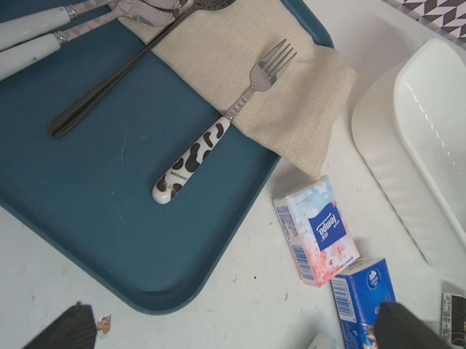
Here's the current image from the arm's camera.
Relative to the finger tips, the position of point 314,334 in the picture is lower.
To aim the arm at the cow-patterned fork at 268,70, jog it 0.051 meters to the right and 0.012 meters up.
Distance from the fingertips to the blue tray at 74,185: 0.148 meters.
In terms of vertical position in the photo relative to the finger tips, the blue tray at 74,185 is further up.
